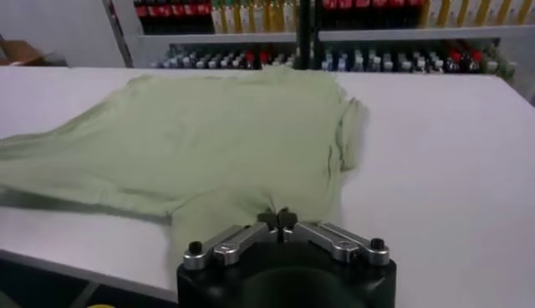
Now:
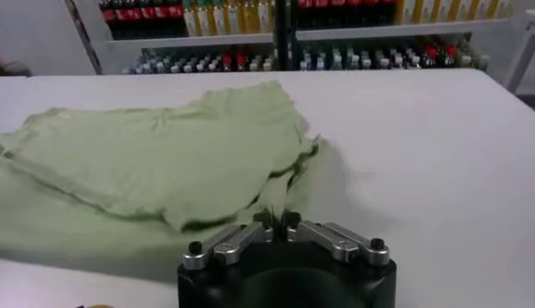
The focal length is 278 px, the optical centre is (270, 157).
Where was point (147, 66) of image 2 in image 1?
[174, 61]
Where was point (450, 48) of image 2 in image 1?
[476, 54]
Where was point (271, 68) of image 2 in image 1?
[292, 66]
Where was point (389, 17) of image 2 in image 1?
[414, 20]
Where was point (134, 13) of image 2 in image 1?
[164, 10]
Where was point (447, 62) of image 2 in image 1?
[472, 67]
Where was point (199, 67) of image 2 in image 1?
[223, 63]
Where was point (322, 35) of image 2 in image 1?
[345, 36]
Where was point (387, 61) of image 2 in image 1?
[409, 64]
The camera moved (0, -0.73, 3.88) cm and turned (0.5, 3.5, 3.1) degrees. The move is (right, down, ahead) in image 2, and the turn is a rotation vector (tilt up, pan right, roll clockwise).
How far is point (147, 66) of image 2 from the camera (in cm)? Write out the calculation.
Match in image 1: (174, 61)
Lens distortion: small
Corrected for the turn = (174, 61) rotated by (-0.5, -3.5, -3.1) degrees = (150, 67)
Shift in x = 150 − 147 = 3 px, too small to triangulate
Depth ≈ 149.0 cm
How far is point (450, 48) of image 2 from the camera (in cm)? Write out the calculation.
Match in image 1: (476, 54)
Lens distortion: small
Corrected for the turn = (476, 54) rotated by (-0.5, -3.5, -3.1) degrees = (445, 51)
Shift in x = 445 − 450 = -5 px, too small to triangulate
Depth ≈ 128.5 cm
